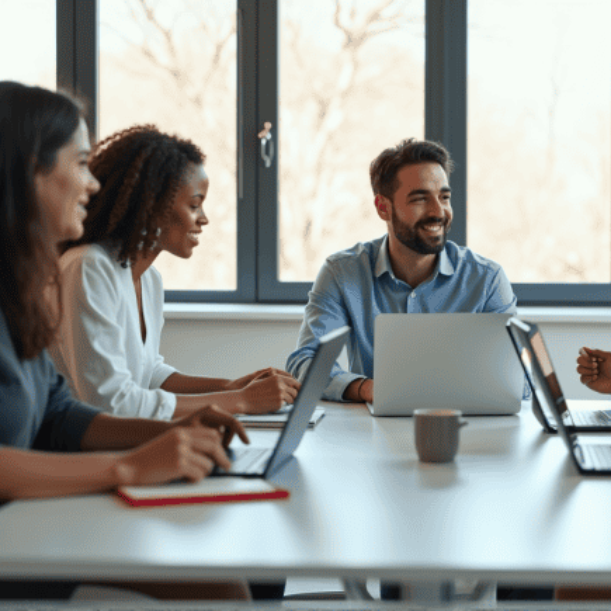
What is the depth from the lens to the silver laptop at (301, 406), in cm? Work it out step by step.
Opposite edges: (349, 327), (224, 476)
Actual size parallel to the image plane ≈ 30.8 cm
Apparent size = √((349 − 224)² + (476 − 327)²) = 194 px
Focal length ≈ 930 px
Distance from the camera = focal length × actual size / apparent size = 930 × 30.8 / 194 = 147.6 cm
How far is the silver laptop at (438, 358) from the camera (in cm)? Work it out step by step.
Opposite edges: (372, 380), (526, 379)
Actual size parallel to the image plane ≈ 32.5 cm
Apparent size = √((526 − 372)² + (380 − 379)²) = 154 px
Distance from the camera = focal length × actual size / apparent size = 930 × 32.5 / 154 = 196.3 cm
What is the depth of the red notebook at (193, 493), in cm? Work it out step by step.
Opposite edges: (118, 497), (284, 488)
Actual size parallel to the image plane ≈ 22.4 cm
Apparent size = √((284 − 118)² + (497 − 488)²) = 166 px
Distance from the camera = focal length × actual size / apparent size = 930 × 22.4 / 166 = 125.5 cm
